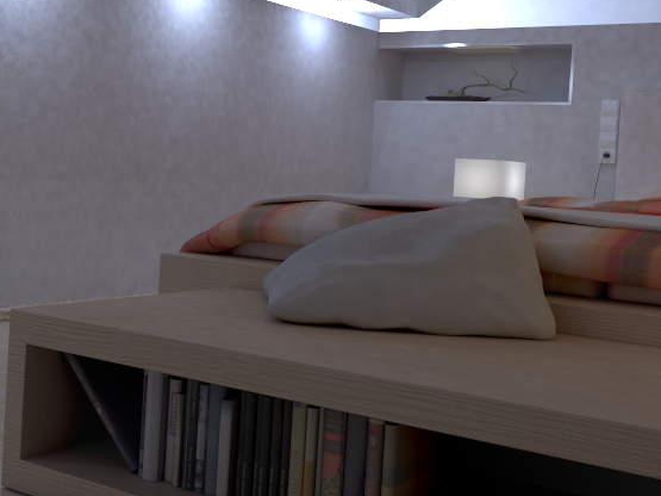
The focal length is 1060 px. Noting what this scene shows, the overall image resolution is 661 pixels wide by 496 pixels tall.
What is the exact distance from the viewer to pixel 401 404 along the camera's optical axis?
1378 millimetres

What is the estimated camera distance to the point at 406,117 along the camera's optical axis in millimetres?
5453

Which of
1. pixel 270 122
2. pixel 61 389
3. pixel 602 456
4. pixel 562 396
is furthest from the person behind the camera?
pixel 270 122

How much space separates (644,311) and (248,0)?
300 centimetres

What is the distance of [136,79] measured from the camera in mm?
3936

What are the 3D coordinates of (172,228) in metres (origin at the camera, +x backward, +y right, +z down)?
(-4.21, -0.64, -0.08)

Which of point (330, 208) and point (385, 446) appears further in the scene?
point (330, 208)

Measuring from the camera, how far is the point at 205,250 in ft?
8.08

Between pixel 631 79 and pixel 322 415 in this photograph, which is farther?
pixel 631 79

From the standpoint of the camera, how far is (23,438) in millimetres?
1750

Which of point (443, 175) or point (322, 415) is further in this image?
point (443, 175)

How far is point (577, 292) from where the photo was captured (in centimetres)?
206

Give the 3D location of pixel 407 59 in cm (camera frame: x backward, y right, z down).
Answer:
(-577, 42, -103)

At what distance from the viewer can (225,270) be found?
231 centimetres

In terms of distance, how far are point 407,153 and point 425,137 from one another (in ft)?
0.41

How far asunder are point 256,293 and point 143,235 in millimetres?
1946

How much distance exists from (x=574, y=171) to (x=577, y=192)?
10 centimetres

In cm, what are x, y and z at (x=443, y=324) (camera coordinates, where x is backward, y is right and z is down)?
(-179, 19, 13)

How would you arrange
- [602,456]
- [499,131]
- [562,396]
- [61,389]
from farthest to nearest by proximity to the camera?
[499,131], [61,389], [562,396], [602,456]

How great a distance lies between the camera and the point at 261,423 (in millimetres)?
1590

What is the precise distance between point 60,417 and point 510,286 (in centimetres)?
81

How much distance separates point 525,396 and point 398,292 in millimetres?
490

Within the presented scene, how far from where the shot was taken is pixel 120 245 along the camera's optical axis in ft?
13.0
